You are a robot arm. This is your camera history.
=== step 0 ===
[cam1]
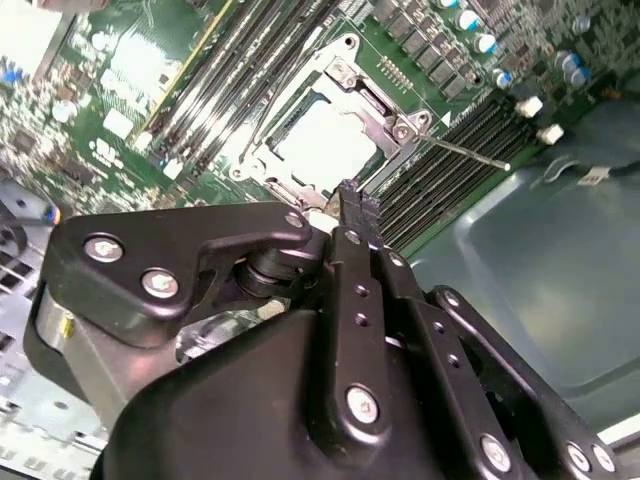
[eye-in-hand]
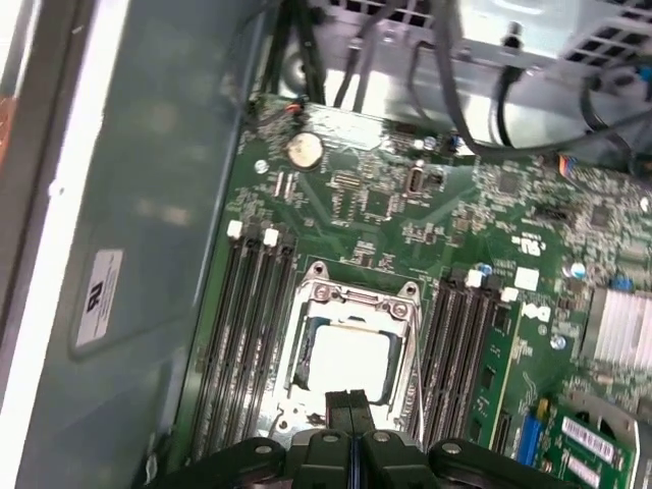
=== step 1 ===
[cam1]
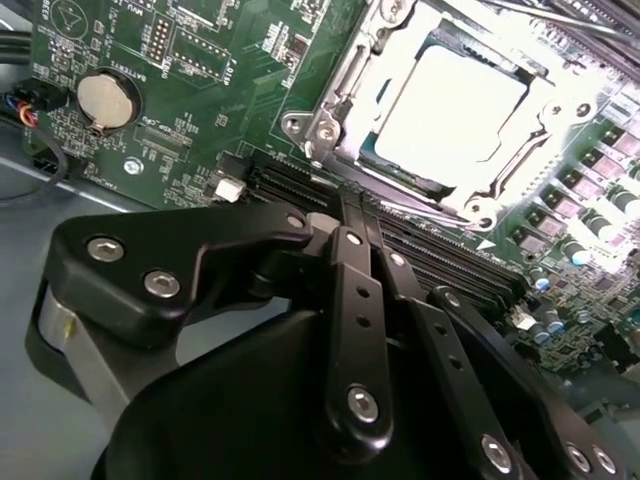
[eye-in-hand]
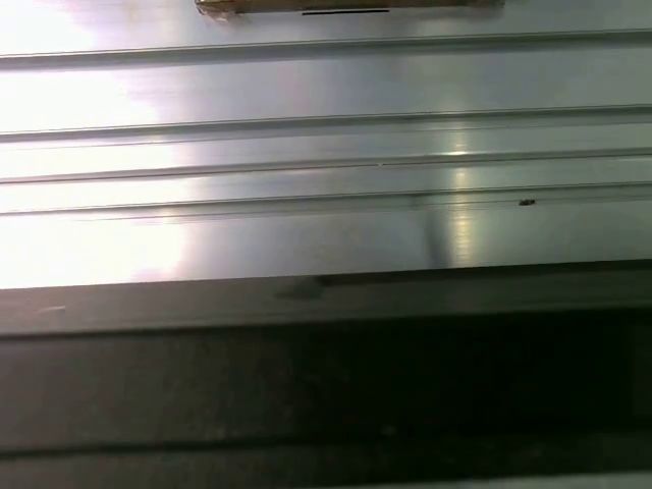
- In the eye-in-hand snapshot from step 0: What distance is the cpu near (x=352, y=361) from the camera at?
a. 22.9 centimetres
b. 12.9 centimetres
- a
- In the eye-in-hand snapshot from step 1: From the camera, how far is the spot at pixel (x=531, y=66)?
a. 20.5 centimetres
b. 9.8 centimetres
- a
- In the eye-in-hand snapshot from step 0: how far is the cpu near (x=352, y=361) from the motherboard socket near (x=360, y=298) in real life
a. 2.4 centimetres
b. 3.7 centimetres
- b
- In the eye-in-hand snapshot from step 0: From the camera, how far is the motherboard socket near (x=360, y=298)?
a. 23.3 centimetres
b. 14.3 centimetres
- a
